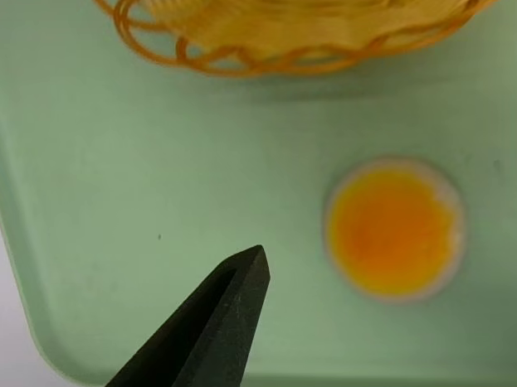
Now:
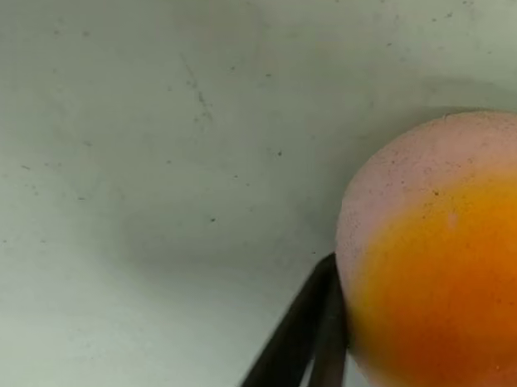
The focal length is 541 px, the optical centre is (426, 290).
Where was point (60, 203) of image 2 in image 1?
[211, 209]
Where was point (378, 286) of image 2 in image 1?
[328, 223]
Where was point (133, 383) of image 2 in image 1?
hidden
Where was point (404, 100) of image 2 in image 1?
[349, 154]
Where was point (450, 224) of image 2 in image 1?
[352, 193]
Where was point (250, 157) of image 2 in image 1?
[288, 183]
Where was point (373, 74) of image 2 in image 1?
[336, 144]
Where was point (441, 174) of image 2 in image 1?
[352, 175]
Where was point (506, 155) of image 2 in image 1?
[378, 167]
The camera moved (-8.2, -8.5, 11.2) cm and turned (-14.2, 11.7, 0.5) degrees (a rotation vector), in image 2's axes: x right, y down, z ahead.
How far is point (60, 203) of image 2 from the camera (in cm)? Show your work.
In image 1: (211, 209)
Lens distortion: small
With the camera's turn undone = (211, 209) rotated by (14.2, -11.7, -0.5) degrees = (44, 47)
Disparity in y = 47 - 203 = -156 px
Pixels from centre = 47 - 290 = -243 px
Depth = (focal length · move down - pixels from centre · move ahead) / disparity = (541 · (-8.5) - (-243) · 11.2) / (-156) = (-4598.5 - (-2721.6)) / (-156) = -1876.9 / (-156) = 12.0 cm
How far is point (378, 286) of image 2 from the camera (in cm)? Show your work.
In image 1: (328, 223)
Lens distortion: small
With the camera's turn undone = (328, 223) rotated by (14.2, -11.7, -0.5) degrees = (195, 71)
Disparity in y = 71 - 286 = -215 px
Pixels from centre = 71 - 290 = -219 px
Depth = (focal length · move down - pixels from centre · move ahead) / disparity = (541 · (-8.5) - (-219) · 11.2) / (-215) = (-4598.5 - (-2452.8)) / (-215) = -2145.7 / (-215) = 10.0 cm
